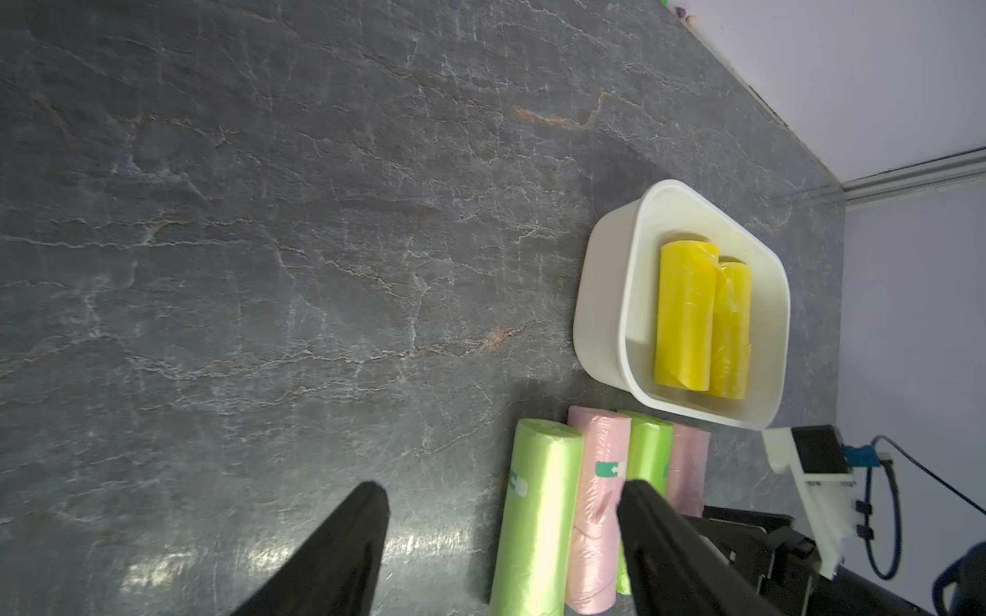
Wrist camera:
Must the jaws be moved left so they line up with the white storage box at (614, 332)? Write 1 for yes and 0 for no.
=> 0
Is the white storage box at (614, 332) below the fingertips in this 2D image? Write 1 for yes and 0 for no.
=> 0.
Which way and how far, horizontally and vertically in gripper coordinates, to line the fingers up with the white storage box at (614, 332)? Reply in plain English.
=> Aligning the claw with the white storage box at (614, 332) in the gripper's own frame takes 8.3cm to the right and 3.8cm down.
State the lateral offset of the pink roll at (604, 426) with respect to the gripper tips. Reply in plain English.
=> For the pink roll at (604, 426): 8.0cm to the right.
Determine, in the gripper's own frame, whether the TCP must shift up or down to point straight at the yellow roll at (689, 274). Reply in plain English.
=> To aim directly at the yellow roll at (689, 274), the end effector must shift, in its own frame, down.
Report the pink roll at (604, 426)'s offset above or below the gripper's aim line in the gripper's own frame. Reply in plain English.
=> The gripper's vertical error to the pink roll at (604, 426), expressed in its own frame, is 10.5cm down.
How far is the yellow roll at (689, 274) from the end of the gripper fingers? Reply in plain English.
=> Estimated at 29.6cm.
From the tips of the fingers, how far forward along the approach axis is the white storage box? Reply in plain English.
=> Roughly 14.6cm ahead of the tips.
